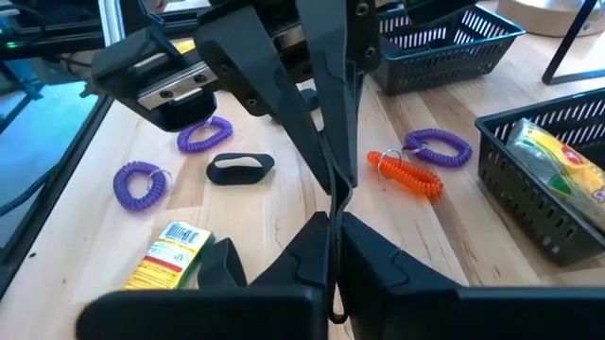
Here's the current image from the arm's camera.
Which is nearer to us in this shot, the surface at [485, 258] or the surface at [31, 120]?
The surface at [485, 258]

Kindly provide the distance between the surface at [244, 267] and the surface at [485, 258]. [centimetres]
16.4 centimetres

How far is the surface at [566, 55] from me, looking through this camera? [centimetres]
37.2 centimetres

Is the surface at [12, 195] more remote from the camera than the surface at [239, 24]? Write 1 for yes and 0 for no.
1

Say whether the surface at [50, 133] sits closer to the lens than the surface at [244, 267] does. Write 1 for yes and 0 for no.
0

